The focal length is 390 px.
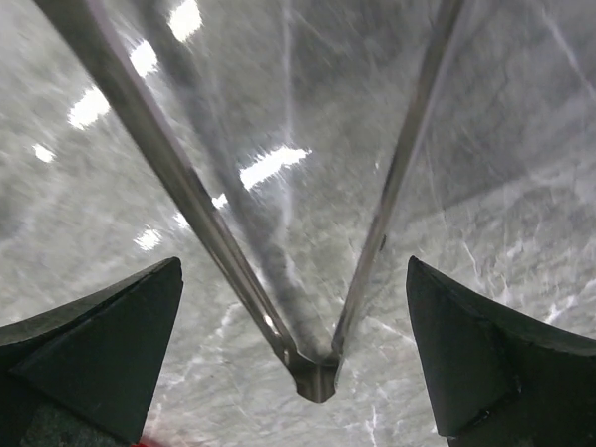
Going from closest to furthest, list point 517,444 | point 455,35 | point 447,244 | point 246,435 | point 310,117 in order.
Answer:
point 517,444
point 455,35
point 310,117
point 447,244
point 246,435

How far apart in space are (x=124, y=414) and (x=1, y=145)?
117 millimetres

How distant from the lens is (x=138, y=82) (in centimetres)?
13.3

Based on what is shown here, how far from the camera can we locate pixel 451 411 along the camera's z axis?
10.0 centimetres

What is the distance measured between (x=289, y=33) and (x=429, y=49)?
43mm

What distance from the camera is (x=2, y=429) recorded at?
0.223 feet

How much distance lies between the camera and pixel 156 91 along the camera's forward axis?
0.134 meters

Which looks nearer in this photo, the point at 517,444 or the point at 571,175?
the point at 517,444

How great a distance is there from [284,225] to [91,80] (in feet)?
0.291

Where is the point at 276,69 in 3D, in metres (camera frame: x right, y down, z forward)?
(-0.007, -0.050, 0.126)

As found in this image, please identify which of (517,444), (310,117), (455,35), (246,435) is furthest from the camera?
(246,435)

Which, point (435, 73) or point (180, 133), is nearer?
point (435, 73)

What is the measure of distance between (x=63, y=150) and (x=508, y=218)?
0.584ft

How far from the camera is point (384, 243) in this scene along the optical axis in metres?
0.169

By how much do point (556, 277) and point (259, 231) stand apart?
0.444 feet

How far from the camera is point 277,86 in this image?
0.425 ft

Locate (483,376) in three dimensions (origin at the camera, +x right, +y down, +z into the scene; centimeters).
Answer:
(3.9, 3.2, 8.2)

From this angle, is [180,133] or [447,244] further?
[447,244]

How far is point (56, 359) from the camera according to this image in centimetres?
7.8

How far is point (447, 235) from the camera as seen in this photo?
0.164 metres

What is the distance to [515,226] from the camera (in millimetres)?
158

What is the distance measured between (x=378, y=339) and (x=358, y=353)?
17 millimetres

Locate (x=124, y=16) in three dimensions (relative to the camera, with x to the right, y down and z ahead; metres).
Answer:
(-0.053, -0.063, 0.119)
